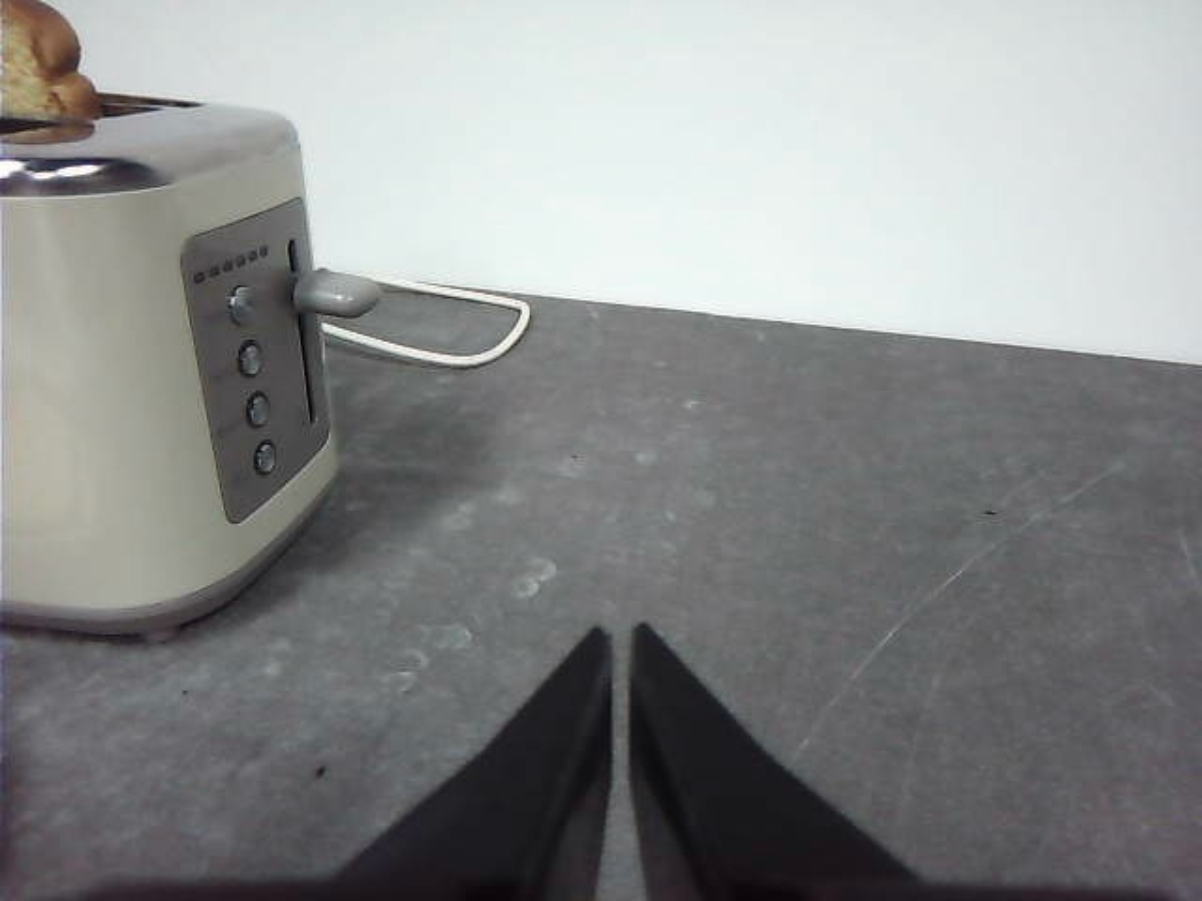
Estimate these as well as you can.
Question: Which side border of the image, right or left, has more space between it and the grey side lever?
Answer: Right

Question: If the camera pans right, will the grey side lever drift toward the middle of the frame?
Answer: No

